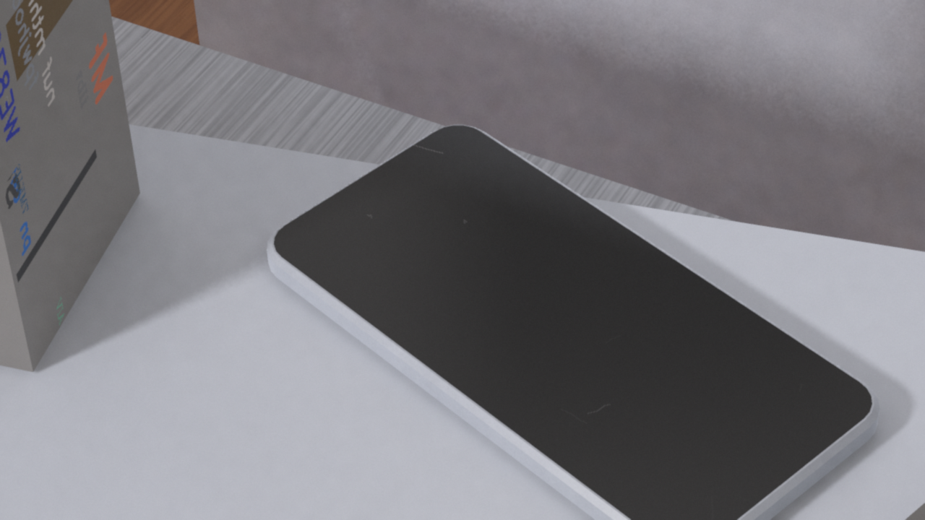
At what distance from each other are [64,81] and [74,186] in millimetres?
31

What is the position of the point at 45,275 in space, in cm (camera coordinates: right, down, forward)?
(-10.7, 0.4, 61.5)

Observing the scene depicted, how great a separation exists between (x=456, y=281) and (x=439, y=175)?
4.2cm

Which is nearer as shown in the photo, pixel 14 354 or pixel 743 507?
pixel 743 507

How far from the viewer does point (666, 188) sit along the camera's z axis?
3.672ft

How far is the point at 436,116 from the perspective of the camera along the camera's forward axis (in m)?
1.166

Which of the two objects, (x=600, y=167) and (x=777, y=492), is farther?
(x=600, y=167)

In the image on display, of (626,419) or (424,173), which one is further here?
(424,173)

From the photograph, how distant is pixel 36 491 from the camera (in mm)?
590

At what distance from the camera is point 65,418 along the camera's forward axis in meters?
0.608

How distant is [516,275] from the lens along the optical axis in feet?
2.064

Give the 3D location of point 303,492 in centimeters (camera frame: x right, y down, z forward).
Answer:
(-3.9, 5.7, 58.7)

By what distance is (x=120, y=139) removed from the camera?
2.124ft

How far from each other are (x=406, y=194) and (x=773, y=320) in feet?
0.346

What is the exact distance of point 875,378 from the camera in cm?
60.9

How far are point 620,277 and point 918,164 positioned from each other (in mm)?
438

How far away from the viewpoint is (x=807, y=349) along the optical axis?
1.989 feet

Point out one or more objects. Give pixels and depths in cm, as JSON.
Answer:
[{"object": "phone", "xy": [571, 336], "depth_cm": 61.2}]
